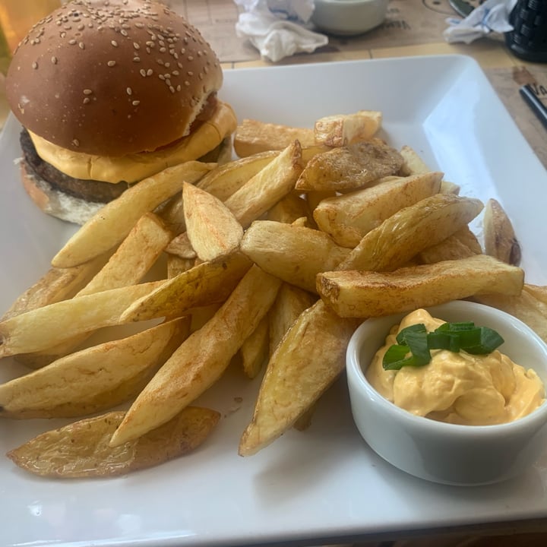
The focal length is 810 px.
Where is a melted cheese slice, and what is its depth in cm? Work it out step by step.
Position in the image: (141, 159)
Edges: (44, 160), (234, 130)
Span in pixels = sqrt((234 - 44)**2 + (160 - 130)**2) = 192 px
True span ~ 9.6 cm
Distance from the camera = focal length * true span / span in pixels = 810 * 9.6 / 192 = 40.5 cm
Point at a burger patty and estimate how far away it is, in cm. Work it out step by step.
Position in the image: (66, 180)
Edges: (23, 154), (112, 199)
Span in pixels = sqrt((112 - 23)**2 + (199 - 154)**2) = 100 px
True span ~ 5.1 cm
Distance from the camera = focal length * true span / span in pixels = 810 * 5.1 / 100 = 41.3 cm
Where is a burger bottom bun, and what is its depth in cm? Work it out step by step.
Position in the image: (57, 200)
Edges: (21, 179), (90, 217)
Span in pixels = sqrt((90 - 21)**2 + (217 - 179)**2) = 79 px
True span ~ 4.1 cm
Distance from the camera = focal length * true span / span in pixels = 810 * 4.1 / 79 = 42.0 cm
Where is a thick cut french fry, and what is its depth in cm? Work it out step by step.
Position in the image: (105, 458)
Edges: (14, 461), (213, 429)
Span in pixels = sqrt((213 - 14)**2 + (461 - 429)**2) = 202 px
True span ~ 7.8 cm
Distance from the camera = focal length * true span / span in pixels = 810 * 7.8 / 202 = 31.3 cm
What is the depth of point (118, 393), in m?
0.330
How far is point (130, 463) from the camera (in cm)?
31.0
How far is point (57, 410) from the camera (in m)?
0.324
